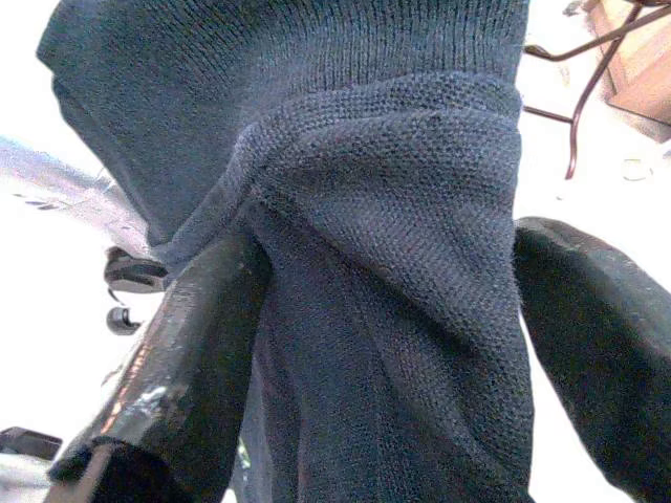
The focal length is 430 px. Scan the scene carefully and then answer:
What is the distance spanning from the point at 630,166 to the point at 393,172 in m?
1.032

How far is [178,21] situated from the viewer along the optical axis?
92 mm

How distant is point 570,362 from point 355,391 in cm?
4.4

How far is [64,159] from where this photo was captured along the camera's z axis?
265mm

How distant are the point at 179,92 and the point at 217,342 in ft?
0.215

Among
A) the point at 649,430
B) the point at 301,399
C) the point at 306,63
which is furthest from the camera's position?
the point at 301,399

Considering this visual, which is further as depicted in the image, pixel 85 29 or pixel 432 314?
pixel 85 29

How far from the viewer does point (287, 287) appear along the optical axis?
9.6 centimetres

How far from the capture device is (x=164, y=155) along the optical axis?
113 millimetres

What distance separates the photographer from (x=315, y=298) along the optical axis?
92mm

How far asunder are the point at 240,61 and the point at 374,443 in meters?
0.088

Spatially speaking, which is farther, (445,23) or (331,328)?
(331,328)

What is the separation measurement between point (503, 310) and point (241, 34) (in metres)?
0.077

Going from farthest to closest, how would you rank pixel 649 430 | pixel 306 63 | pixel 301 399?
1. pixel 301 399
2. pixel 306 63
3. pixel 649 430

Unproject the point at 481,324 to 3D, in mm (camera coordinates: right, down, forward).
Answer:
(22, 12, 65)

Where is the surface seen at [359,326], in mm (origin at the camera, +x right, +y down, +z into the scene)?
(4, 16, 84)

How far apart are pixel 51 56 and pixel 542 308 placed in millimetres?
127

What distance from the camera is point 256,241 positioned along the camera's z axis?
0.094m

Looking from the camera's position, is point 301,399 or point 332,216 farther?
point 301,399

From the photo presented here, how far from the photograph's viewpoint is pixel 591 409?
7.1 cm

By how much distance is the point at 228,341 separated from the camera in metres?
0.071

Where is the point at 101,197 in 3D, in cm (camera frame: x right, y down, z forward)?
(-16.8, -3.5, 30.1)

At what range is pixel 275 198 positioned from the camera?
8.2 cm
